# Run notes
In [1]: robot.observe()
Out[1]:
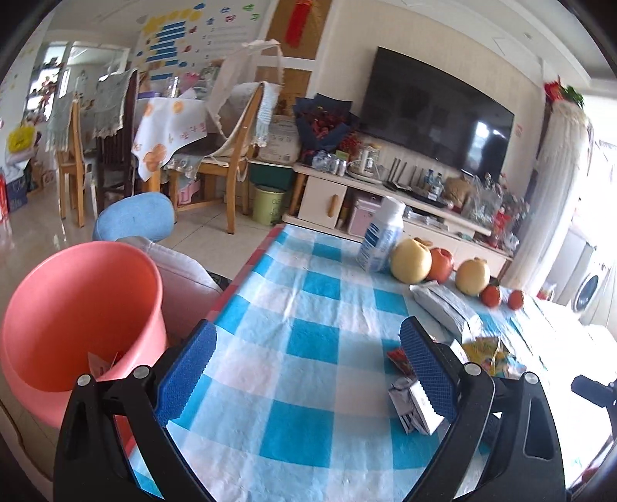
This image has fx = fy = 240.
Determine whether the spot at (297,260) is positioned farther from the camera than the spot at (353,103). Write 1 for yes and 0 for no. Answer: 0
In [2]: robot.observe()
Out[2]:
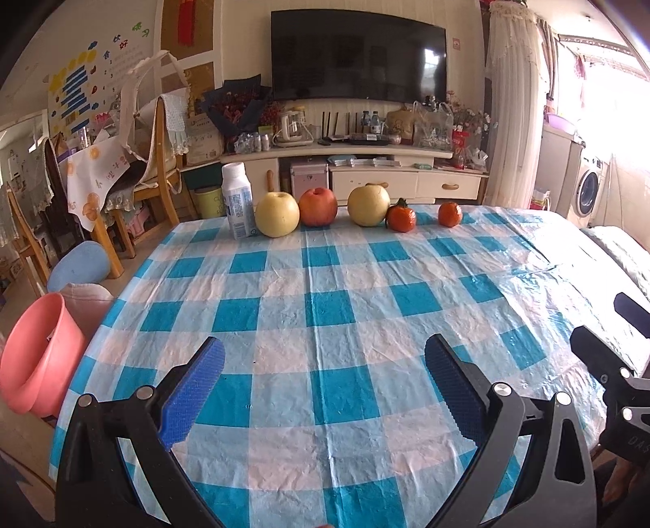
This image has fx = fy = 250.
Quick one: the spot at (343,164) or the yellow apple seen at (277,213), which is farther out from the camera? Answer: spot at (343,164)
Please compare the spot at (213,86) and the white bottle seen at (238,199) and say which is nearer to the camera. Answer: white bottle seen at (238,199)
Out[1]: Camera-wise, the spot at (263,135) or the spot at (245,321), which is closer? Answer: spot at (245,321)
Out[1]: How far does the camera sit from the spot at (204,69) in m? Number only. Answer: 1.16
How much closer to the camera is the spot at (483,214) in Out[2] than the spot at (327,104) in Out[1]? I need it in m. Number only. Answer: 0.84
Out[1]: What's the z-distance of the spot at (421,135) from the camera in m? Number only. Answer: 1.40
